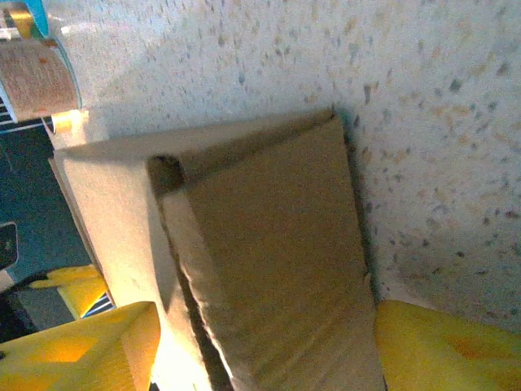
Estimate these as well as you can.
In this image, the depth of the cardboard at x=225, y=224 is roughly 3 inches.
